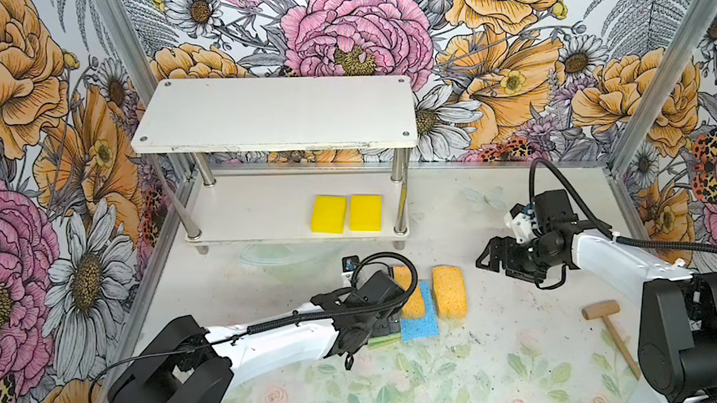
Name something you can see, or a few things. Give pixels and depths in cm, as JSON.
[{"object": "yellow sponge on orange", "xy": [328, 211], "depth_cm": 104.2}, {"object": "orange sponge under yellow", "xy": [449, 282], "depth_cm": 97.7}, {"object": "white two-tier metal shelf", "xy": [233, 158], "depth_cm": 128.1}]
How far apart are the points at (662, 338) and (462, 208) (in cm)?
69.0
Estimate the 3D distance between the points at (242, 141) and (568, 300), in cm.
74.7
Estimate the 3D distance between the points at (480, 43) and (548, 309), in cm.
60.4
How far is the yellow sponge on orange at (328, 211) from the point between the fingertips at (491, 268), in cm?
38.2
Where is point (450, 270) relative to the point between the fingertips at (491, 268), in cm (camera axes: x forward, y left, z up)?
4.1, 8.0, -1.1
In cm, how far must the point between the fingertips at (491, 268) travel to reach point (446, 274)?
9.8
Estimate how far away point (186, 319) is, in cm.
48.7
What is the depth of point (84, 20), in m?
0.87
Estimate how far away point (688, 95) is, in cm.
101.1
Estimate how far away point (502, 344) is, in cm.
92.7
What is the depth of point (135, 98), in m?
1.05
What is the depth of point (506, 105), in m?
1.14
